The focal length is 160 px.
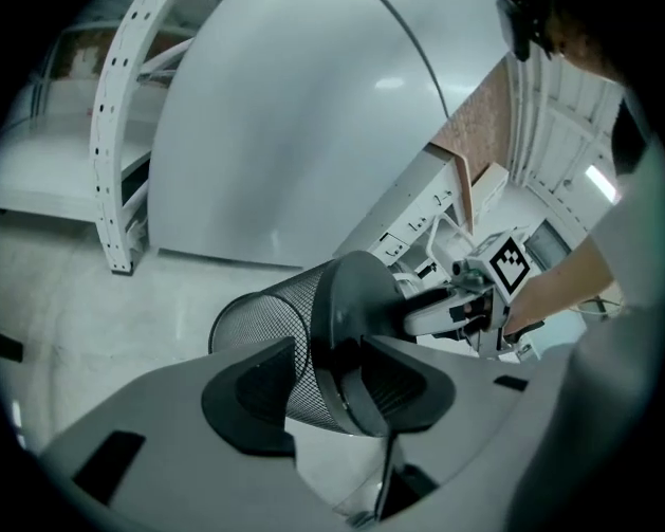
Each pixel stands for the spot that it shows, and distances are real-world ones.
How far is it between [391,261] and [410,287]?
15.91 inches

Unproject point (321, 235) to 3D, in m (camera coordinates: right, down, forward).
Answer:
(-0.030, -0.088, 0.450)

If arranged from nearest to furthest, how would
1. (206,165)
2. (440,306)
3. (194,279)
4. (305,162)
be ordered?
(440,306)
(206,165)
(305,162)
(194,279)

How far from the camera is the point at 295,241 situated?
420mm

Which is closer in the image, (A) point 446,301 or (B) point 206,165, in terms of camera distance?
(A) point 446,301

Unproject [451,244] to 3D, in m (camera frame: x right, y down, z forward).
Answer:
(0.968, -0.169, 1.112)

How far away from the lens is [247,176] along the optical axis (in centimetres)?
24.1

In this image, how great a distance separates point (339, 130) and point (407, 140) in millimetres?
186

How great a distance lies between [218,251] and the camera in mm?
324

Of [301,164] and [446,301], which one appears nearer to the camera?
[446,301]

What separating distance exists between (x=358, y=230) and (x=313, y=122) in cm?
63.7

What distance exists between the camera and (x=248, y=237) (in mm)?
341

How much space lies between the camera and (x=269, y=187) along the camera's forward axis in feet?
0.910

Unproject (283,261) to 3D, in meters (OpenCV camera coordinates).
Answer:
(-0.144, -0.012, 0.458)

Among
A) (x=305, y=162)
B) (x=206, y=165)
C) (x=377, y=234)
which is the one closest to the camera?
(x=206, y=165)

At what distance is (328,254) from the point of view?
21.00 inches

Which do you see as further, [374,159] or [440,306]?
[374,159]

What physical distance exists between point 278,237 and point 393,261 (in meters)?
0.772

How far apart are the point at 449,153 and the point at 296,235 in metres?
0.713

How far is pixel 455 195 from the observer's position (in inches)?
27.13

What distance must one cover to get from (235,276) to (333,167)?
370 millimetres

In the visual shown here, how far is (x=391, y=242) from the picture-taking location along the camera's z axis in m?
0.770

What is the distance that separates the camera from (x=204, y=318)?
0.921 ft
